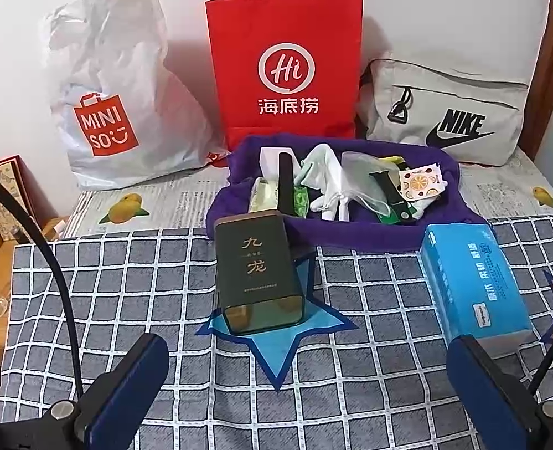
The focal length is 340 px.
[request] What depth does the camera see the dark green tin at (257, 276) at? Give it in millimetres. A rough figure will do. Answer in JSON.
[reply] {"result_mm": 327}
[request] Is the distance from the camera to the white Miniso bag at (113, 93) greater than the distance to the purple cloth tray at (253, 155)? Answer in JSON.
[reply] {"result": false}
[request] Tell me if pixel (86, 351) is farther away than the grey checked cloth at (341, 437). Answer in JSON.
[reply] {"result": true}
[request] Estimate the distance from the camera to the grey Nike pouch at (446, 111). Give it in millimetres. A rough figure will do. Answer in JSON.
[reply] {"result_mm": 503}
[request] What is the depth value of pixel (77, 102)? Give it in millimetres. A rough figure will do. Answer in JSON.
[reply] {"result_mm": 402}
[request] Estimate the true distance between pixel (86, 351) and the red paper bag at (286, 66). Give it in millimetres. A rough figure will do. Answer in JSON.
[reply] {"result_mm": 471}
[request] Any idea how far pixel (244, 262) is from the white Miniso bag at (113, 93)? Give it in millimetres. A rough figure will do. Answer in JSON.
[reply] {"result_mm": 296}
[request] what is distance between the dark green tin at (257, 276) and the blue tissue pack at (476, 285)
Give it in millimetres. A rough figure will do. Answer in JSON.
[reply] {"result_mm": 226}
